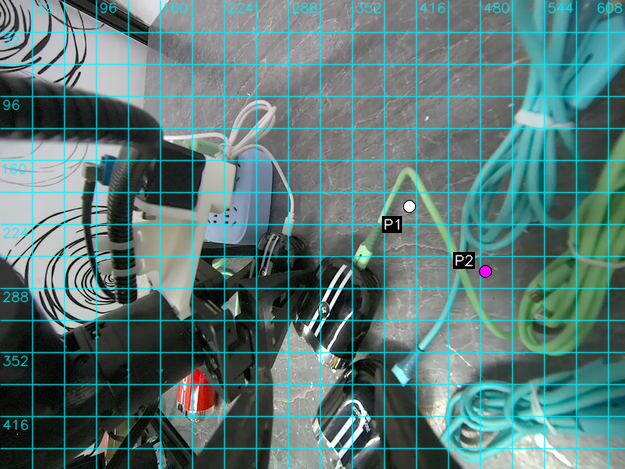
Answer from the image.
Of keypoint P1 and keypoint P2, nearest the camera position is keypoint P2.
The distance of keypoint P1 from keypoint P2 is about 2 inches.
